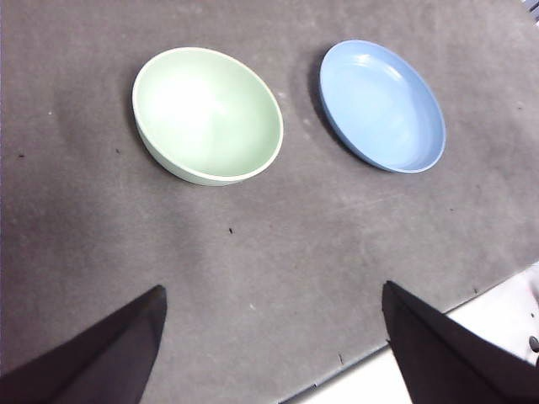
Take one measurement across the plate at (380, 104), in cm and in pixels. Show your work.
Physical size ~ 20.0 cm
Edge pixels: (326, 54), (435, 163)
Apparent size = sqrt((435 - 326)**2 + (163 - 54)**2) = 154 px
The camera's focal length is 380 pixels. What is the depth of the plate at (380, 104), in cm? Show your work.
Depth = focal length * physical size / apparent size = 380 * 20.0 / 154 = 49.4 cm
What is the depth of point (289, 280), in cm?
37.2
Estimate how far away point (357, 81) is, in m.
0.53
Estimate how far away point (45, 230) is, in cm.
29.6
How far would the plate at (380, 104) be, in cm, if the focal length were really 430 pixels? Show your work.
Depth = focal length * physical size / apparent size = 430 * 20.0 / 154 = 55.8 cm
